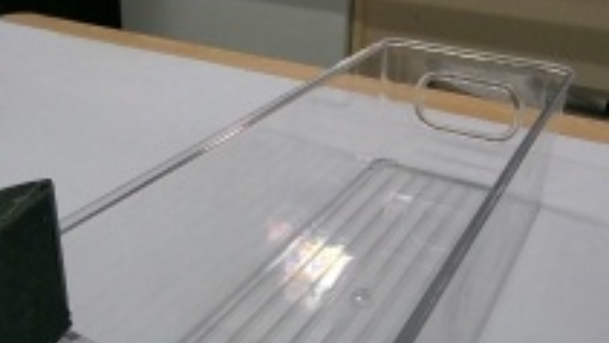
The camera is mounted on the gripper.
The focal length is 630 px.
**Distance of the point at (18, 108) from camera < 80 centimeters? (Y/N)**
Y.

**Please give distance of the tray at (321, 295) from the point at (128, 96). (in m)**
0.266 meters.

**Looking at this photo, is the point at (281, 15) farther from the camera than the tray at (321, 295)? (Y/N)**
Y.

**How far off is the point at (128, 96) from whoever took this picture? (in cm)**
45.9 centimeters.

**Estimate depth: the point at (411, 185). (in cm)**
34.1 centimeters.

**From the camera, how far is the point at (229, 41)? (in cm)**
177.5 centimeters.

